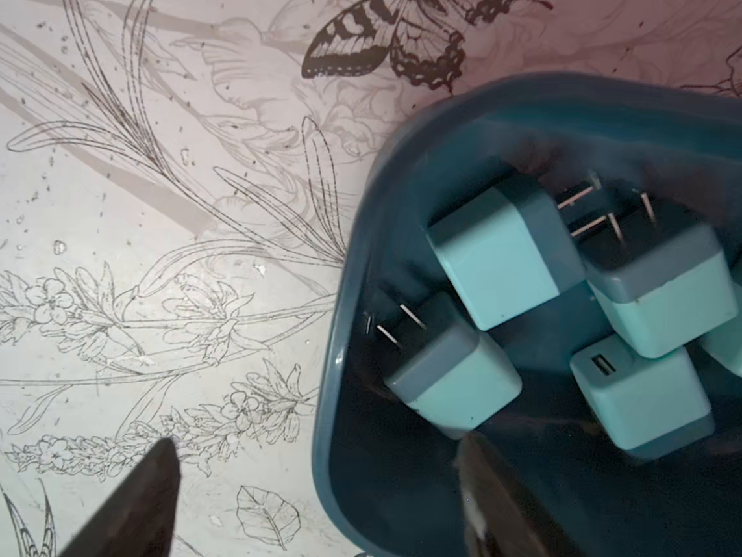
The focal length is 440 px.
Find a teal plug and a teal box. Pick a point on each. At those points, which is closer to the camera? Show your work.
Teal plug: pixel (648, 403), depth: about 18.7 cm
Teal box: pixel (506, 248), depth: about 16.0 cm
Compare the depths: 16.0 < 18.7
Closer to the camera: teal box
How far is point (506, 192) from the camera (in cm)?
16.3
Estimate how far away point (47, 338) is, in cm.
20.5
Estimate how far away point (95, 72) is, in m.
0.168
